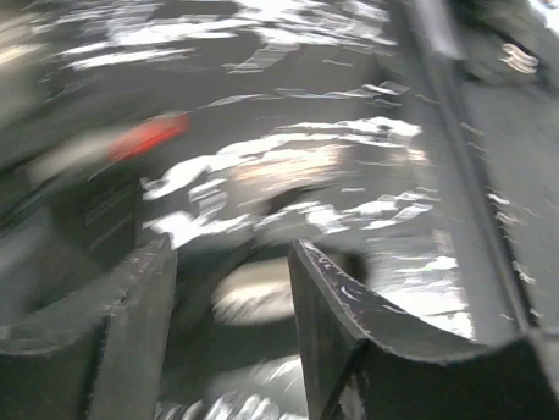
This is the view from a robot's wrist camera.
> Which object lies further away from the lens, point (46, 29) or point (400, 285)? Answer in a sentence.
Seen from the camera, of point (46, 29) and point (400, 285) the further one is point (46, 29).
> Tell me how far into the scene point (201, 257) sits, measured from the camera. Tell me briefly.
Point (201, 257) appears at a camera distance of 31.1 centimeters.
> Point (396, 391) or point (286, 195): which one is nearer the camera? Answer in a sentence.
Between point (286, 195) and point (396, 391), the nearer to the camera turns out to be point (396, 391).
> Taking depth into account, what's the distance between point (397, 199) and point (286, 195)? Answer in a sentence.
The real-world distance between point (397, 199) and point (286, 195) is approximately 7.8 centimeters.
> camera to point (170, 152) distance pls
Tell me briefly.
The scene depth at point (170, 152) is 34.9 centimeters.
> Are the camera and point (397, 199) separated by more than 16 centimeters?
Yes.
